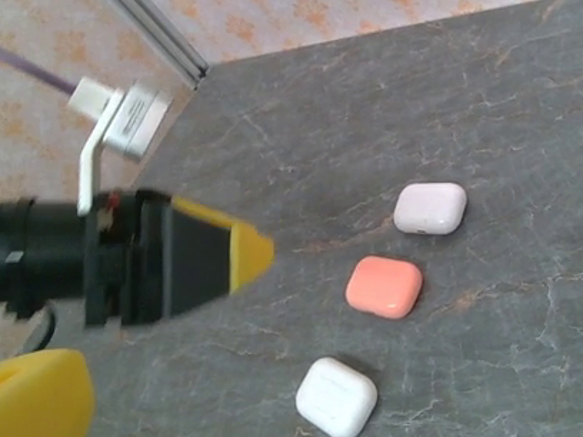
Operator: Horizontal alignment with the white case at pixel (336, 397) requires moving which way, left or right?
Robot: left
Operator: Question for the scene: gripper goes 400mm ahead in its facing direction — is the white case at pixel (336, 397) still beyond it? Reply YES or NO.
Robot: NO
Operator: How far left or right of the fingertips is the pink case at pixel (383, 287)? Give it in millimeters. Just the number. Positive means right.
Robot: 13
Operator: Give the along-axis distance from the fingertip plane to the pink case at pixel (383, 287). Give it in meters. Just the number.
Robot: 0.269
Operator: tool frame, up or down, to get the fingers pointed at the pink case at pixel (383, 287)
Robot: down
